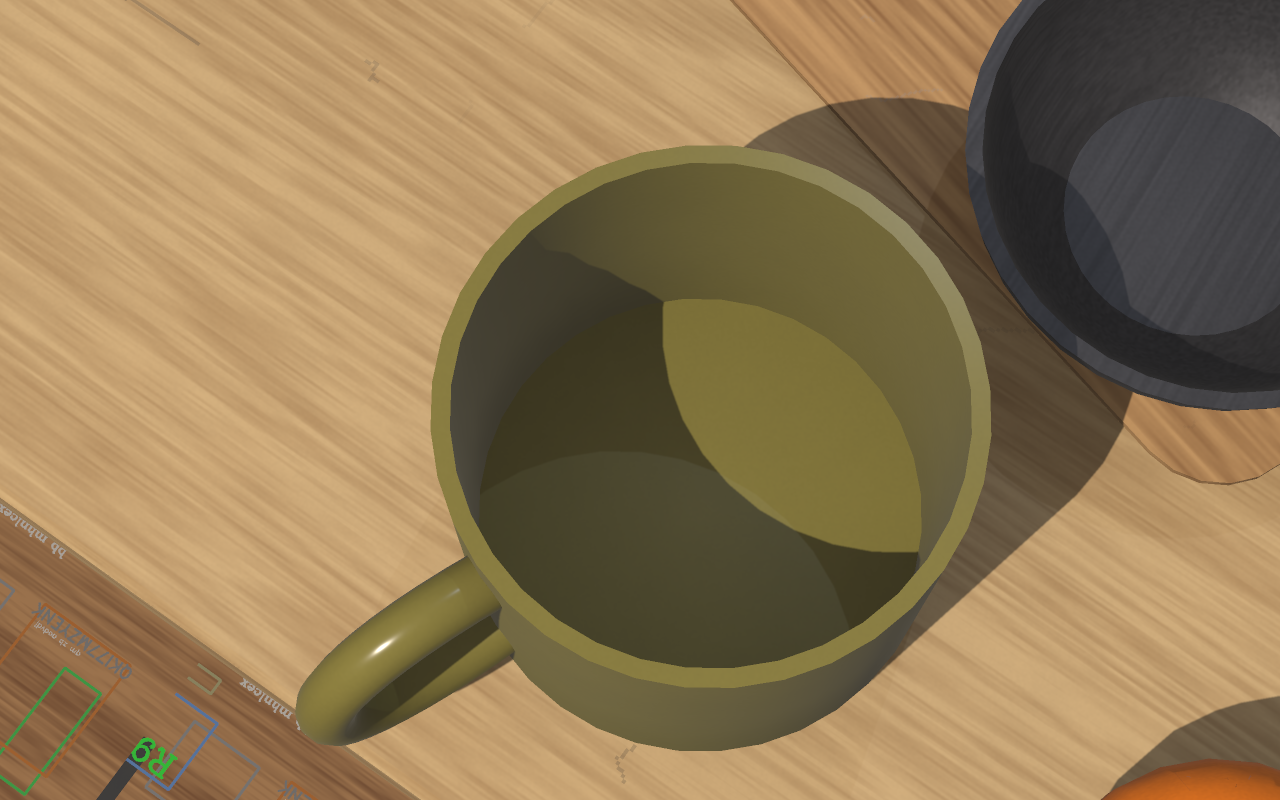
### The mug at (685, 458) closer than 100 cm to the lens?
Yes

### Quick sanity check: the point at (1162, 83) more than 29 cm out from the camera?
Yes

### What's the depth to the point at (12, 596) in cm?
Roughly 139.3 cm

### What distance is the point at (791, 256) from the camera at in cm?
Roughly 44.5 cm

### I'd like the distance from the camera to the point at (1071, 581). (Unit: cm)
Roughly 47.0 cm

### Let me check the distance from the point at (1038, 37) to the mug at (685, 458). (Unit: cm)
Roughly 10.0 cm

